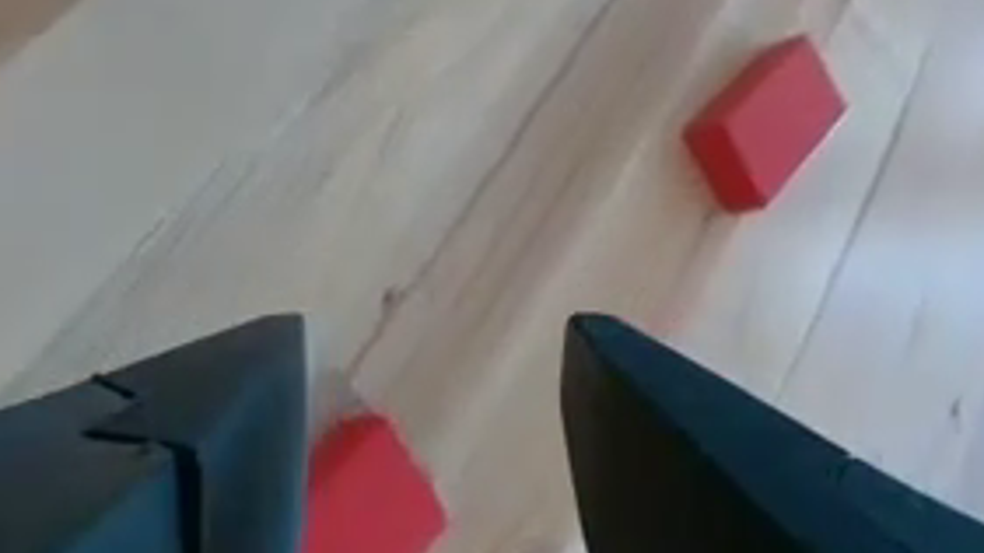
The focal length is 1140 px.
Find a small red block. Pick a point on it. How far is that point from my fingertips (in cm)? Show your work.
Where the fingertips would meet: at (438, 371), depth ≈ 11.0 cm
Small red block: at (761, 127), depth ≈ 33.8 cm
Forward = object depth - fingertip depth = 33.8 - 11.0 = 22.8 cm
Right of the fingertips ≈ 11.8 cm
Down from the fingertips ≈ -3.3 cm
Straight-line distance = sqrt(forward^2 + right^2 + down^2) = sqrt(22.8^2 + 11.8^2 + (-3.3)^2) = 25.9 cm
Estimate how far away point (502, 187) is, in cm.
29.2
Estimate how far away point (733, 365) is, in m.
0.33
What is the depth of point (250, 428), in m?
0.08
